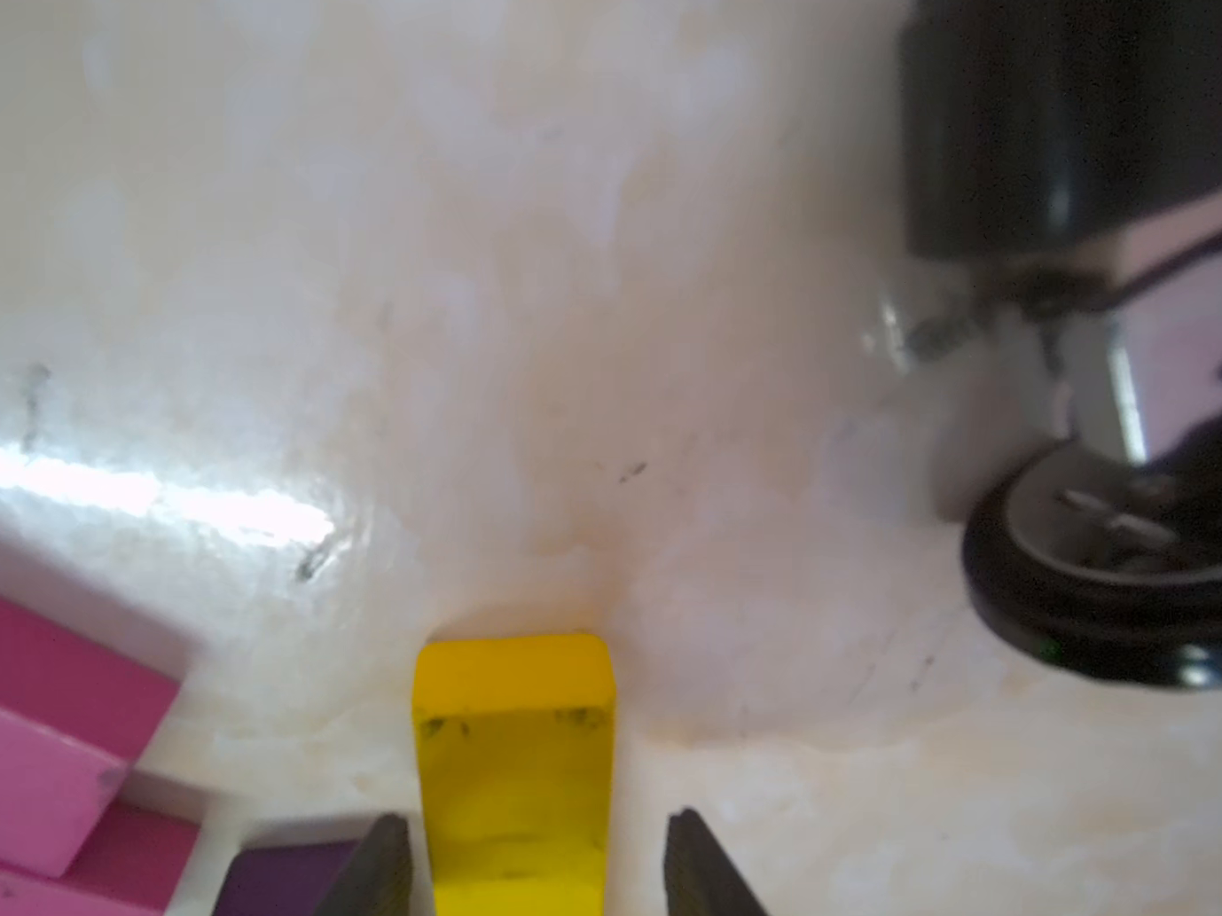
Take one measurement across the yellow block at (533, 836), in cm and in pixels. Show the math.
Real span ≈ 2.8 cm
Endpoints: (427, 836), (607, 836)
Span in pixels = 607 - 427 = 180 px
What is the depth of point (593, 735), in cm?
8.5
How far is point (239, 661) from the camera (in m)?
0.092
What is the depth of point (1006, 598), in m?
0.077
